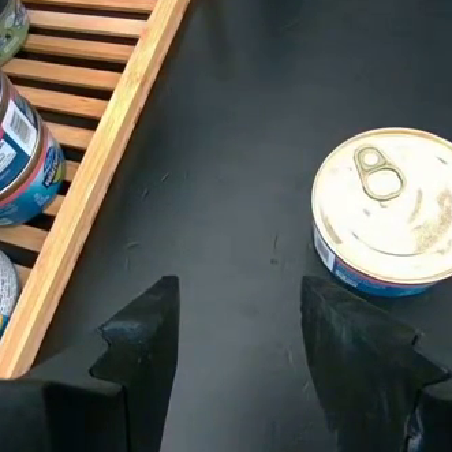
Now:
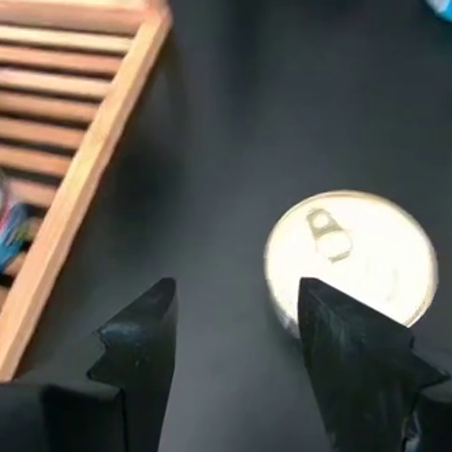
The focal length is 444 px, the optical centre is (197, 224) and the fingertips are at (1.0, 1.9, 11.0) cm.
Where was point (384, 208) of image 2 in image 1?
[439, 146]
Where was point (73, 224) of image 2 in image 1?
[110, 165]
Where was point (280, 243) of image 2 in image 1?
[326, 182]
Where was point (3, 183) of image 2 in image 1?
[41, 122]
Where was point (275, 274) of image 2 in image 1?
[320, 212]
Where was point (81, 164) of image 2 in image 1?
[117, 105]
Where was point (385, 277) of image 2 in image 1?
[437, 219]
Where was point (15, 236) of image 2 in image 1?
[53, 178]
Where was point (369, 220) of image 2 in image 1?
[423, 159]
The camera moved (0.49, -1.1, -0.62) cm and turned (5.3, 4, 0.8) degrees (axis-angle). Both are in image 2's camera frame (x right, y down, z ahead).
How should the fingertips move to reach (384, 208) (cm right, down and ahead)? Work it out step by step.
Same point in image 1: (439, 146)
Lens distortion: small
Without the rotation = (439, 146) rotated by (-5.3, -4, -0.8) degrees = (397, 187)
Shift in y = 187 - 208 = -21 px
Pixels from centre = 187 - 224 = -37 px
Depth = (focal length · move down - pixels from centre · move ahead) / shift = (444 · (-1.1) - (-37) · (-0.62)) / (-21) = (-488.4 - 22.94) / (-21) = -511.34 / (-21) = 24.3 cm
Right of the camera = (x - centre x) · depth / focal length = (384 - 197) · 24.3 / 444 = 10.2 cm
Down from the camera = (y - centre y) · depth / focal length = (208 - 224) · 24.3 / 444 = -0.9 cm
From the fingertips = (right, down, depth) - fingertips = (10.2, -0.9, 24.3) - (1.0, 1.9, 11.0) = (9.2, -2.8, 13.3) cm
If I closed now, would that point be between the fingertips? no
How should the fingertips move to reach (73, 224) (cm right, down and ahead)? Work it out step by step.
Same point in image 1: (110, 165)
Lens distortion: small
Without the rotation = (110, 165) rotated by (-5.3, -4, -0.8) degrees = (78, 207)
Shift in y = 207 - 224 = -17 px
Pixels from centre = 207 - 224 = -17 px
Depth = (focal length · move down - pixels from centre · move ahead) / shift = (444 · (-1.1) - (-17) · (-0.62)) / (-17) = (-488.4 - 10.54) / (-17) = -498.94 / (-17) = 29.3 cm
Right of the camera = (x - centre x) · depth / focal length = (73 - 197) · 29.3 / 444 = -8.2 cm
Down from the camera = (y - centre y) · depth / focal length = (224 - 224) · 29.3 / 444 = 0.0 cm
From the fingertips = (right, down, depth) - fingertips = (-8.2, 0.0, 29.3) - (1.0, 1.9, 11.0) = (-9.2, -1.9, 18.3) cm
If I closed now, would that point be between the fingertips? no
